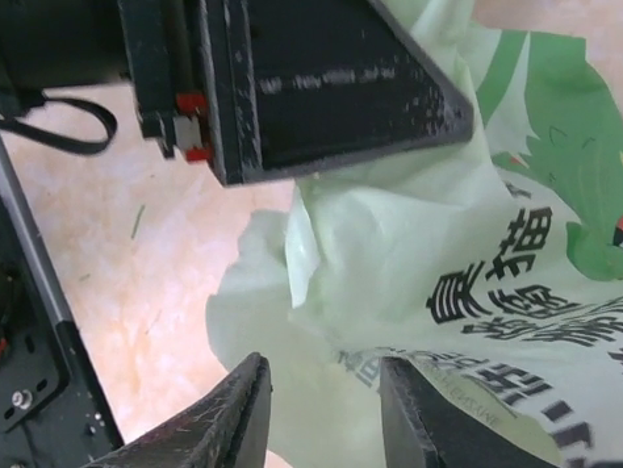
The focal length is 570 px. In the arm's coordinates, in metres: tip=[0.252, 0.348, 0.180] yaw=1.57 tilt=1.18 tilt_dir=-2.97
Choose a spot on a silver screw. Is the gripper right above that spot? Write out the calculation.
Silver screw: at (24, 398)
Where the gripper would land: (336, 366)
Offset right in the image ≈ -0.303 m
Offset up in the image ≈ 0.011 m (measured parallel to the ground, though from here the point appears below the landing spot)
Image right, in the arm's axes = (cos(yaw), sin(yaw)) = (cos(1.57), sin(1.57)) = (0.001, 1.000)
Image up, in the arm's axes = (-sin(yaw), cos(yaw)) = (-1.000, 0.001)
Move = offset right * image right + offset up * image up = -0.303 * (0.001, 1.000) + 0.011 * (-1.000, 0.001) = (-0.011, -0.303) m
New position = tip + move = (0.252, 0.348) + (-0.011, -0.303) = (0.241, 0.045) m
Length of the move = sqrt((-0.011)^2 + (-0.303)^2) = 0.303 m
Lined up (within 0.02 m)? 0.303 >= 0.02, so no
